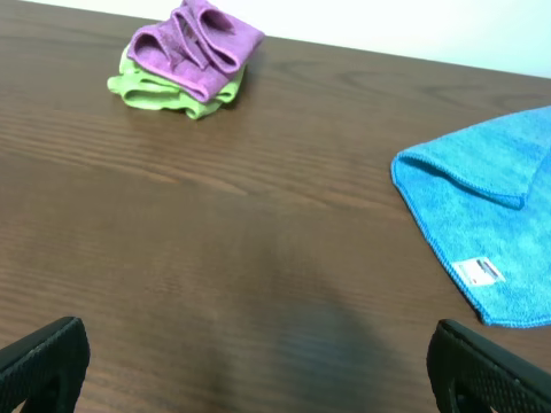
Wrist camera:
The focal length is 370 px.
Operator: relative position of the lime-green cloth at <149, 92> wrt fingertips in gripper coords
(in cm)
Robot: left by 10.6; up by 1.1; forward by 31.7
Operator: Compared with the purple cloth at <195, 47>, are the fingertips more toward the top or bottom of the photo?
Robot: bottom
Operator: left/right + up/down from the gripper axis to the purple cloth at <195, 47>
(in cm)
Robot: left by 5.8; up by 5.2
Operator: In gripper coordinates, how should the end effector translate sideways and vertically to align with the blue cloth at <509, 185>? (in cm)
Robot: right by 23.2; down by 5.8
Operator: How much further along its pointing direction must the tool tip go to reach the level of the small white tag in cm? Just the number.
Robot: 16.0
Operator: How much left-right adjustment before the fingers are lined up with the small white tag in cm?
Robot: right by 17.0
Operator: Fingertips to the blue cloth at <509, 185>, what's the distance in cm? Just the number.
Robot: 33.9
